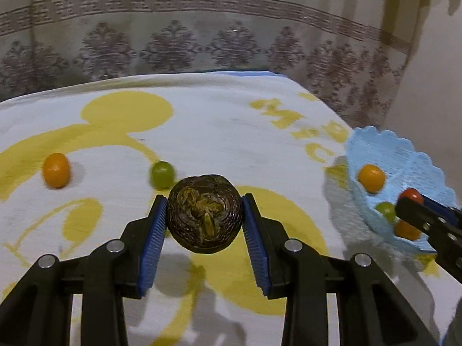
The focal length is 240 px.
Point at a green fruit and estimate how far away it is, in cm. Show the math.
Position in the image: (161, 174)
Edge pixels: (149, 176), (176, 176)
Span in pixels = 176 − 149 = 27 px
Actual span ≈ 2.9 cm
Depth = focal length × actual span ÷ span in pixels = 240 × 2.9 ÷ 27 = 25.8 cm
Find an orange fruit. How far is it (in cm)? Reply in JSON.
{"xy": [55, 170], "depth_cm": 22.9}
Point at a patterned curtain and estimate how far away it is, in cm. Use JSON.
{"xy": [168, 2], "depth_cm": 42.7}
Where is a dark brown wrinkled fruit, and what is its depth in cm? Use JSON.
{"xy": [205, 218], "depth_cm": 9.9}
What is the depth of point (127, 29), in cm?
44.4
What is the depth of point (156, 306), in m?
0.158
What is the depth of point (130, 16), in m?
0.425
